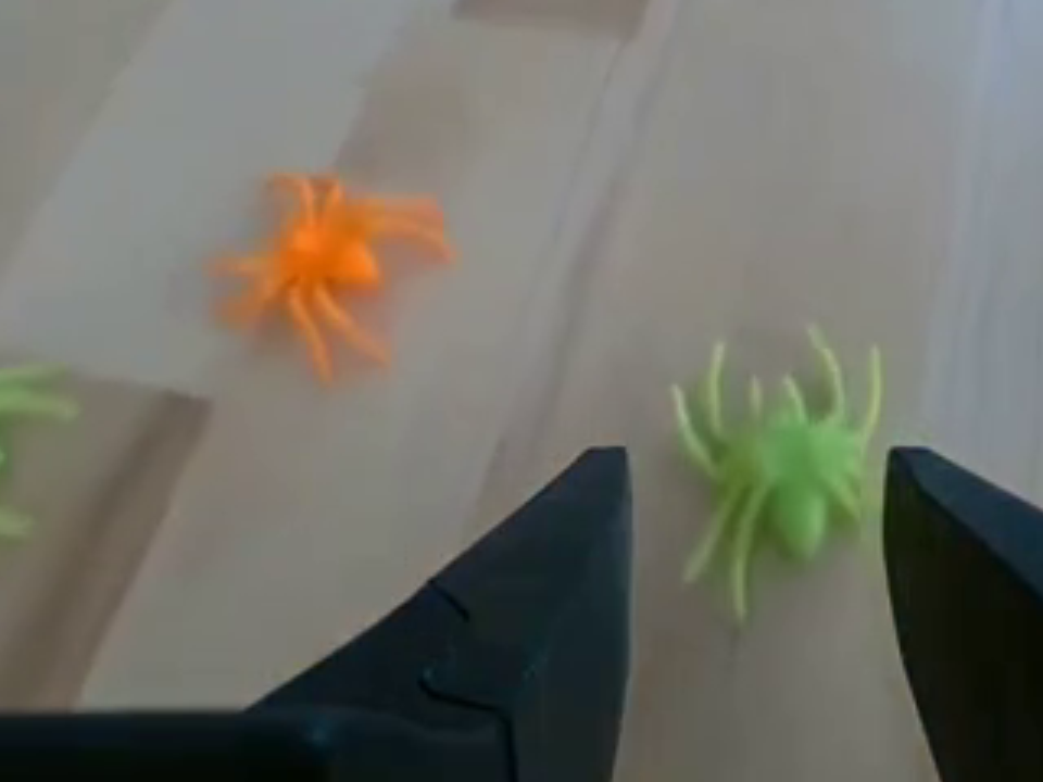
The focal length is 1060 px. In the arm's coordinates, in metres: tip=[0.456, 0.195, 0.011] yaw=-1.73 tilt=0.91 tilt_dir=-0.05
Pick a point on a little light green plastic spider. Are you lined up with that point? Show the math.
Little light green plastic spider: pixel (774, 470)
Going straight down, the gripper lands at: (782, 535)
Gap right in the picture ≈ 0.000 m
Gap up in the picture ≈ 0.008 m
Picture right, in the arm's axes = (cos(yaw), sin(yaw)) = (cos(-1.73), sin(-1.73)) = (-0.159, -0.987)
Picture up, in the arm's axes = (-sin(yaw), cos(yaw)) = (0.987, -0.159)
Move = gap right × picture right + gap up × picture up = 0.000 × (-0.159, -0.987) + 0.008 × (0.987, -0.159) = (0.008, -0.001) m
Target = tip + move = (0.456, 0.195) + (0.008, -0.001) = (0.464, 0.194) m
Distance to move = √(0.008² + (-0.001)²) = 0.008 m
Lined up (within 0.02 m)? 0.008 < 0.02, so yes
